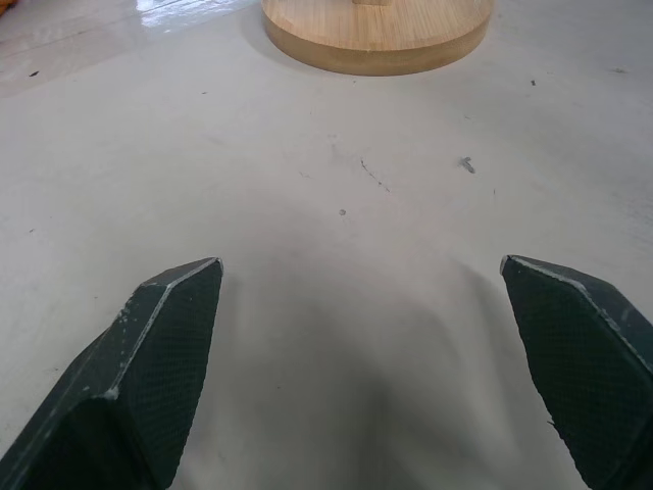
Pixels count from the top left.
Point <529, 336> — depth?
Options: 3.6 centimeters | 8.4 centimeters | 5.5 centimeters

8.4 centimeters

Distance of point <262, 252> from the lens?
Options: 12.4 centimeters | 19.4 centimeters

12.4 centimeters

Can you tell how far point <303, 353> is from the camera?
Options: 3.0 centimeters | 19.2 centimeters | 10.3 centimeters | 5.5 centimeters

10.3 centimeters

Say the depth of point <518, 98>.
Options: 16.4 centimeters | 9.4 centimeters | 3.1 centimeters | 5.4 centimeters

16.4 centimeters

